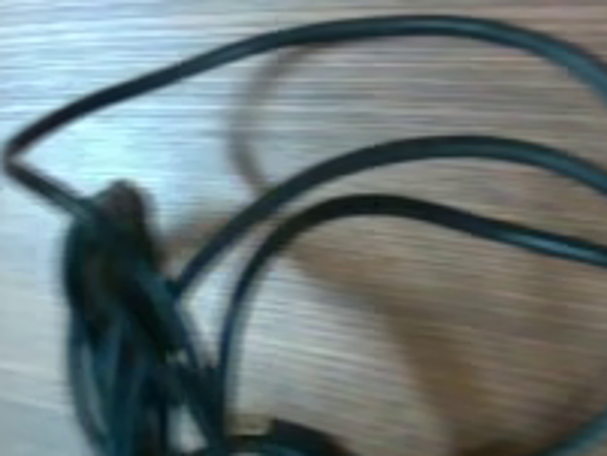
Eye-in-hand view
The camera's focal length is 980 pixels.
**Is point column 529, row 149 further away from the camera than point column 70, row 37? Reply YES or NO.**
NO

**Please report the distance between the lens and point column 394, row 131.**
Roughly 30.1 centimeters

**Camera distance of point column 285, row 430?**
Roughly 30.2 centimeters

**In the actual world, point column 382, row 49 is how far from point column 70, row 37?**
Roughly 11.4 centimeters

